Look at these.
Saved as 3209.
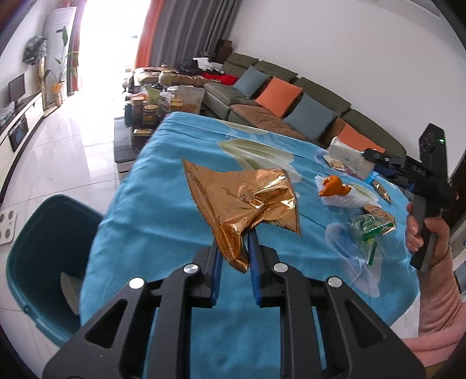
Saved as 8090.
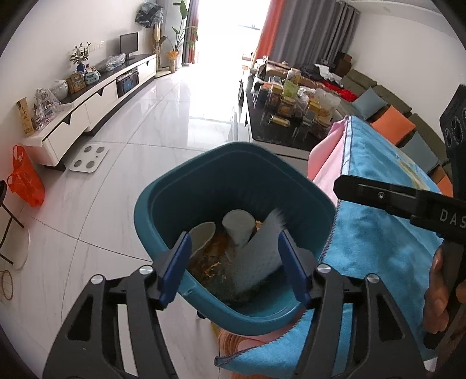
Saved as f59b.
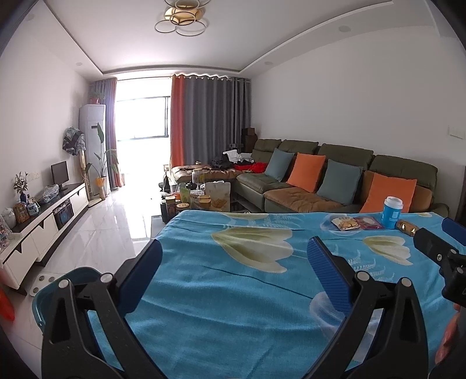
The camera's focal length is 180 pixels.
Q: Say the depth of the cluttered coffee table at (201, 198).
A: 41.8 in.
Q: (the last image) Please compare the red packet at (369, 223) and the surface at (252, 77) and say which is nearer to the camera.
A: The red packet at (369, 223).
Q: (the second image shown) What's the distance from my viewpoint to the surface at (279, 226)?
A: 10.0 in.
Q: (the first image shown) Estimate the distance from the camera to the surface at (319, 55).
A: 58.5 in.
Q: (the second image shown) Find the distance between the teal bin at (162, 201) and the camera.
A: 7.3 in.
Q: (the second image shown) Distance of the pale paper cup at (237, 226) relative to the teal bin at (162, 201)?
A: 5.1 in.
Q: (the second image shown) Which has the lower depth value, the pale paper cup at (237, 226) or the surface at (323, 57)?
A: The pale paper cup at (237, 226).
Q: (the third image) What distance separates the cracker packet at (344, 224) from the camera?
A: 14.1 in.
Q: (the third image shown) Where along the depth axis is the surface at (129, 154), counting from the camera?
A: 130.4 in.
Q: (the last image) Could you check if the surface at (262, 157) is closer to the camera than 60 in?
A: Nope.
